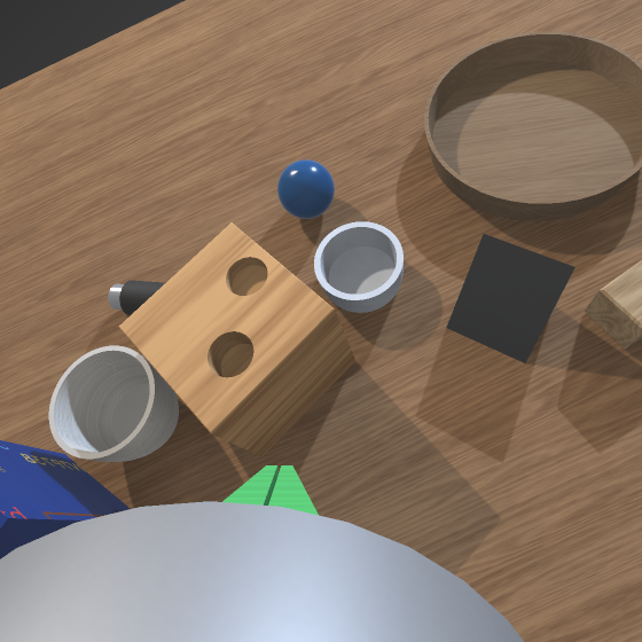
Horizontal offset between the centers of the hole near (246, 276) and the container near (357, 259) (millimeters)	63 mm
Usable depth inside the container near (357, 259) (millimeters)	21 mm
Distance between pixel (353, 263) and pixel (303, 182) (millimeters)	62 mm
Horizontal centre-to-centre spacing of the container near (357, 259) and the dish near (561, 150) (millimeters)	158 mm
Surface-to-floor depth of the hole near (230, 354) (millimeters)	17 mm
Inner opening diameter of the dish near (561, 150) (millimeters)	143 mm
